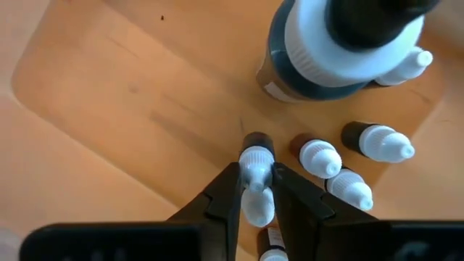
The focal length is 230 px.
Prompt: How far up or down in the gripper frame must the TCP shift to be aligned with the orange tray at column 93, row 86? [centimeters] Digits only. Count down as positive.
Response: -3.0

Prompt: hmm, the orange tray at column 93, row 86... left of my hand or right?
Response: left

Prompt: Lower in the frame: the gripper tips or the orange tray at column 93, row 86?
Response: the gripper tips

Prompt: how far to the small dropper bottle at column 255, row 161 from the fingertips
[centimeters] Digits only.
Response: 0.5

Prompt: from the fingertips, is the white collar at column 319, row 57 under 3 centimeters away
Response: no

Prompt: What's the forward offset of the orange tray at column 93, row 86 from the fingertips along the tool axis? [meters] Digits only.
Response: 0.055

